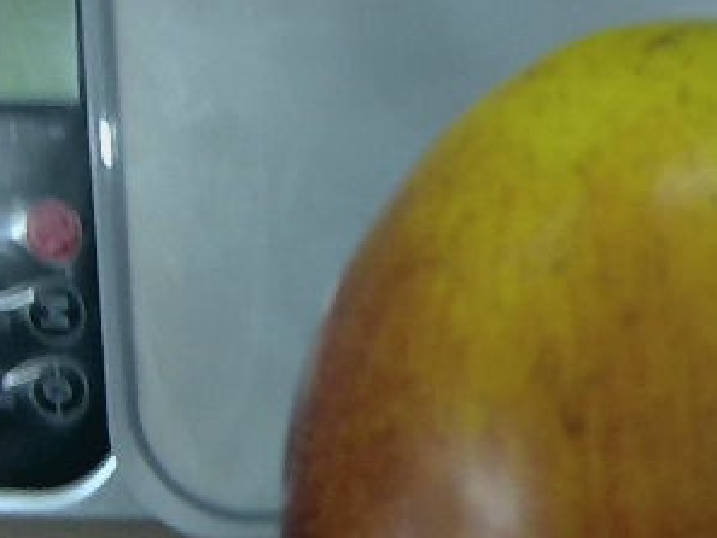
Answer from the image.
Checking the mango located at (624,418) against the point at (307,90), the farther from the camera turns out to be the point at (307,90).
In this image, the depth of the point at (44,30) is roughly 0.210 meters.
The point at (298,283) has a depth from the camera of 0.200 meters.
